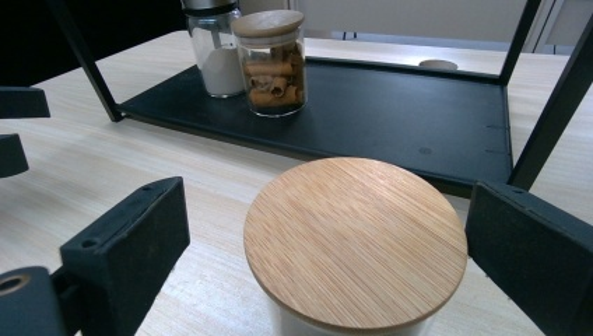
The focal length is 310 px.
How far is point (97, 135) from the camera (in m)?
0.337
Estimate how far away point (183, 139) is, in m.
0.322
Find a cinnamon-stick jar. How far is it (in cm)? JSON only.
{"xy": [266, 31], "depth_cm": 27.0}
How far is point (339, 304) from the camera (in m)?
0.084
